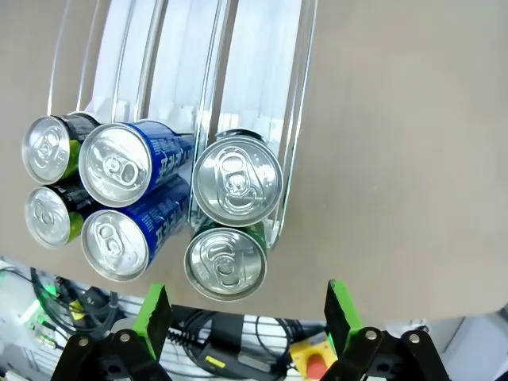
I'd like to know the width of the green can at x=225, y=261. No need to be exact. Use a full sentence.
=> The physical width of the green can at x=225, y=261 comes out to 5 centimeters.
